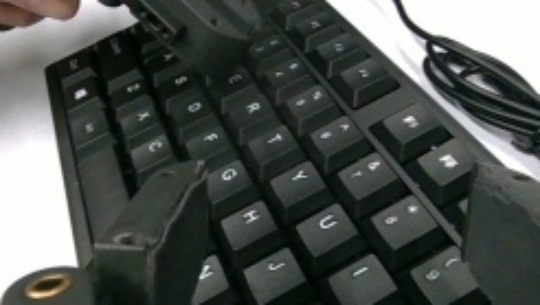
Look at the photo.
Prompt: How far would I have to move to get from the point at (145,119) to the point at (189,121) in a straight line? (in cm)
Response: 1.9 centimetres

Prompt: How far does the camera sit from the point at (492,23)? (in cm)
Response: 20.5 centimetres

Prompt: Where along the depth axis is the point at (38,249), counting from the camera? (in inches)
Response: 7.0 inches

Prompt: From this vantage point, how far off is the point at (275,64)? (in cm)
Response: 18.7 centimetres

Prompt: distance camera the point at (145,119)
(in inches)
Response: 7.3 inches

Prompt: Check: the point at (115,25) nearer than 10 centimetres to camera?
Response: no

